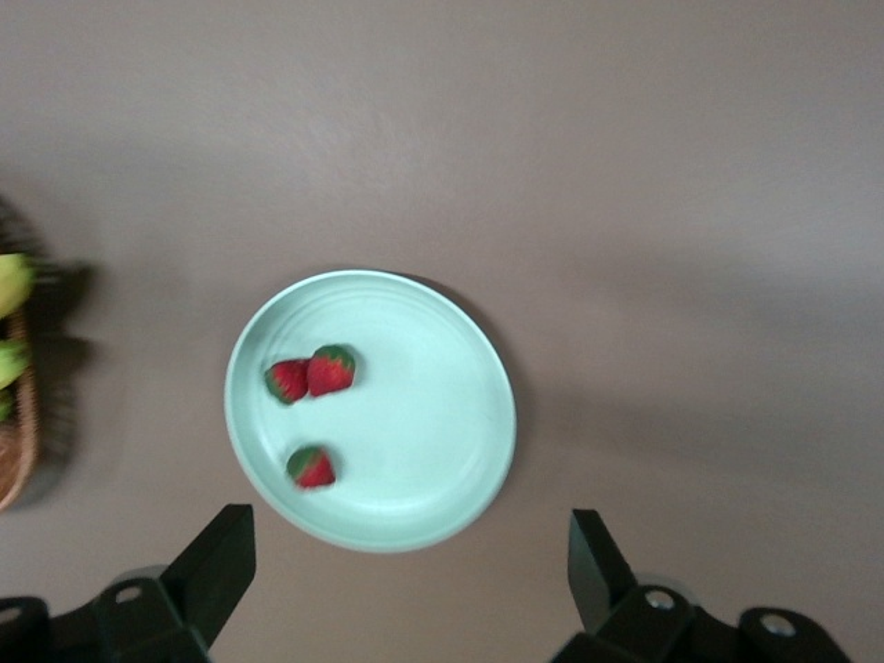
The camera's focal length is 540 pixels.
[request] When resizing the outline of the red strawberry @ column 333, row 365 to match the pale mint-green plate @ column 419, row 438, would a scale factor above 1 be an error? Return JSON.
[reply] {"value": "no"}
[request] If a slot were cut just big enough for the red strawberry @ column 333, row 365 to pass through lying flat, could the pale mint-green plate @ column 419, row 438 also pass through it? Return JSON.
[reply] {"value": "no"}
